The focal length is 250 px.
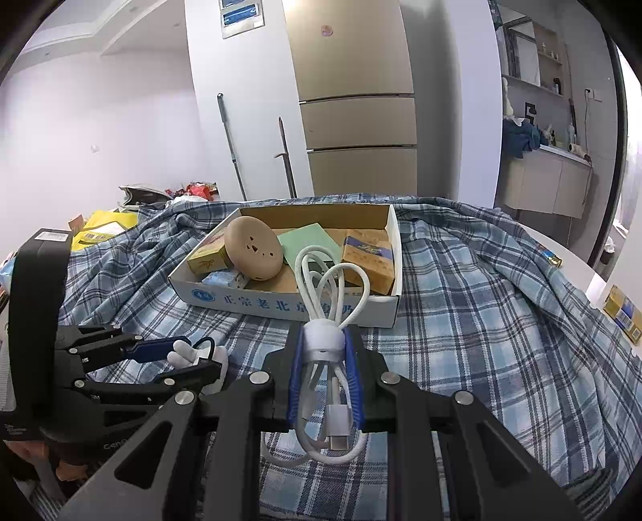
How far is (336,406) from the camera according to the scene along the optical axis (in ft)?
0.300

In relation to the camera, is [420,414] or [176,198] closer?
[420,414]

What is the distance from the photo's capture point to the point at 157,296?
0.918ft

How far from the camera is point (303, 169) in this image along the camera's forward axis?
1.627 m

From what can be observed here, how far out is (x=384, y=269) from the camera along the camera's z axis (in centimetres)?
22.0

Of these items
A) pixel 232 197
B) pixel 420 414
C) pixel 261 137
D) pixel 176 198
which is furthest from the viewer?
pixel 232 197

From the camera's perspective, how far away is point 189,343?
189 millimetres

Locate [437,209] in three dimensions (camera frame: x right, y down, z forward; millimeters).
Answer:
(171, -86, 324)

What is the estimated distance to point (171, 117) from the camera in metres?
2.358

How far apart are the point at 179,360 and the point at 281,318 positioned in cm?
10.2

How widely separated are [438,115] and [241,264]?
159.3cm

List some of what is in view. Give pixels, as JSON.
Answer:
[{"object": "coiled white cable", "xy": [325, 344]}]

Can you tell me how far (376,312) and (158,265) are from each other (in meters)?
0.336

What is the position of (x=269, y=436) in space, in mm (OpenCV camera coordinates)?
(-35, 118, 141)

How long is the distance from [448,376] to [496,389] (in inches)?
1.74

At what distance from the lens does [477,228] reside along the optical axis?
28.4 centimetres

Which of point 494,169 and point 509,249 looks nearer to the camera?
point 509,249

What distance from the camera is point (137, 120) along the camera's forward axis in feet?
6.219
